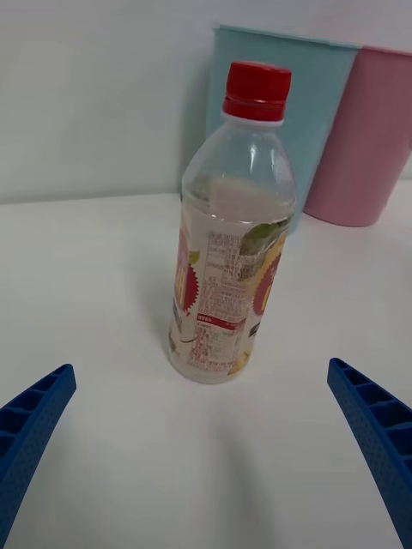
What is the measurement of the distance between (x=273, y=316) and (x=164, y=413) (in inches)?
5.61

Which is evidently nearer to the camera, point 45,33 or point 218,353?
point 218,353

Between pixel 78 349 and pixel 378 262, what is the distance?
367 mm

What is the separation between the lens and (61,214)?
0.43m

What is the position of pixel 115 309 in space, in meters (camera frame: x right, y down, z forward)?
(-0.081, 0.030, 0.306)

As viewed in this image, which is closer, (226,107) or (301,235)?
(226,107)

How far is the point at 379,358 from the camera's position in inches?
11.39

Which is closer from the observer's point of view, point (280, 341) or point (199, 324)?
point (199, 324)

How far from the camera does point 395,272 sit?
0.41 metres

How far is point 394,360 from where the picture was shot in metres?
0.29

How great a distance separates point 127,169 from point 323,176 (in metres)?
0.28

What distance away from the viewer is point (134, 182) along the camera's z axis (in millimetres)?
490

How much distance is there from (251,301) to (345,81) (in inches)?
11.15

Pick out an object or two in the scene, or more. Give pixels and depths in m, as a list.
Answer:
- bottle [230, 248]: 0.186 m

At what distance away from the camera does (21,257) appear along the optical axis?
0.35 meters

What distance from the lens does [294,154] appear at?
0.37m

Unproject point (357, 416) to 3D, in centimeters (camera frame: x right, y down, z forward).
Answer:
(5.3, 4.9, 11.7)

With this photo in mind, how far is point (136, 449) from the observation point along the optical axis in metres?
0.21
